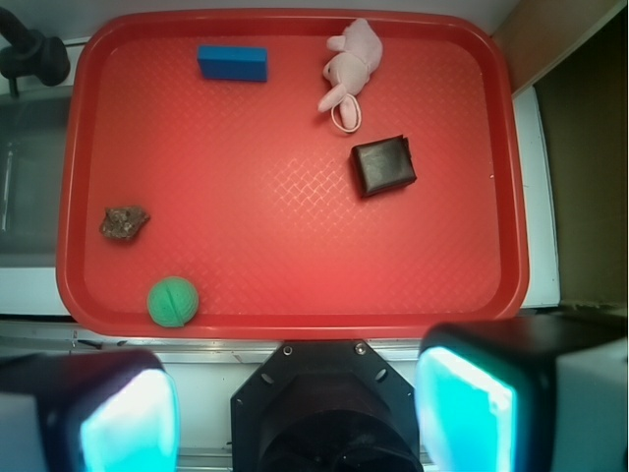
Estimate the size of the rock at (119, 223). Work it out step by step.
True size ≈ 3.8 cm
Opposite edges: (101, 223), (144, 223)
Size in the image = 144 - 101 = 43 px
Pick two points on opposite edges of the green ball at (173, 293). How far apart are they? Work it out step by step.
True size ≈ 4.0 cm
Opposite edges: (173, 276), (173, 326)
Size in the image = 326 - 276 = 50 px
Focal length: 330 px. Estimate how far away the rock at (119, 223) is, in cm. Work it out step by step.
Distance = focal length · true size / size in the image = 330 · 3.8 / 43 = 29.2 cm
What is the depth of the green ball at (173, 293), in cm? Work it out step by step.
Distance = focal length · true size / size in the image = 330 · 4.0 / 50 = 26.4 cm
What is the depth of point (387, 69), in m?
0.31
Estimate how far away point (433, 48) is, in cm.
31.3
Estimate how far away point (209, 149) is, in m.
0.30
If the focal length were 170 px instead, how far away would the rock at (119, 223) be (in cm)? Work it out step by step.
Distance = focal length · true size / size in the image = 170 · 3.8 / 43 = 15.0 cm
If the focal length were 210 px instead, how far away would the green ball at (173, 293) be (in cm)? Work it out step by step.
Distance = focal length · true size / size in the image = 210 · 4.0 / 50 = 16.8 cm
